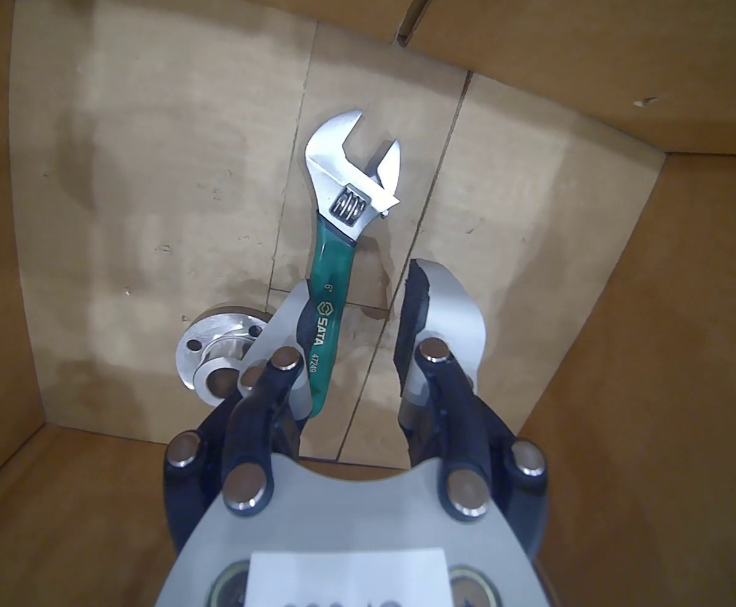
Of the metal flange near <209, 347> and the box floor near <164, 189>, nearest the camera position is the box floor.
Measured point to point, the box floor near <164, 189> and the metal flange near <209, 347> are 0.073 m apart.
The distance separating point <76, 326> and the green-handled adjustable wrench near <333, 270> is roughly 0.129 m.
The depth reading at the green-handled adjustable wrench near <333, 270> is 0.128 m.
